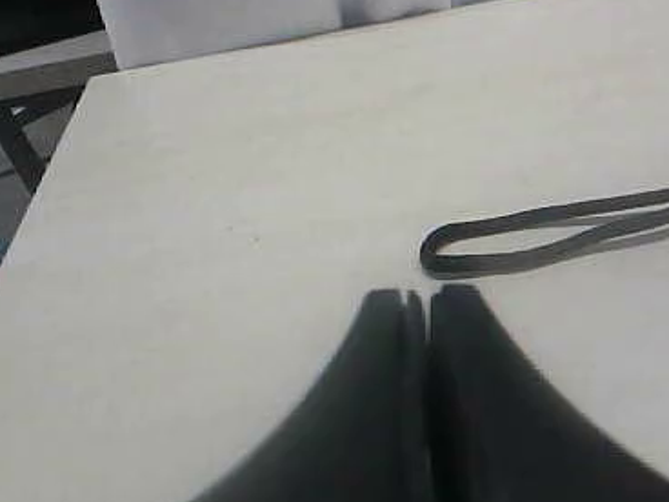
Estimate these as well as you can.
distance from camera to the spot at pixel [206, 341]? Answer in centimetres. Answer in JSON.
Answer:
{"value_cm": 43.0}
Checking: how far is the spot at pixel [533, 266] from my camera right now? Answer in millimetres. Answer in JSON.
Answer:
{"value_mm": 418}
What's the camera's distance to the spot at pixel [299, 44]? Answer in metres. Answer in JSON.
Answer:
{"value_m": 0.667}
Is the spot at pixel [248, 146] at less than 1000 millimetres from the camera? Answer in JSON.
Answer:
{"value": true}
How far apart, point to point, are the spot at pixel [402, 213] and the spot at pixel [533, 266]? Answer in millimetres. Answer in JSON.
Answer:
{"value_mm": 84}
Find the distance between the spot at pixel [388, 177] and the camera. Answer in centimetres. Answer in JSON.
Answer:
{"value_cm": 50.2}
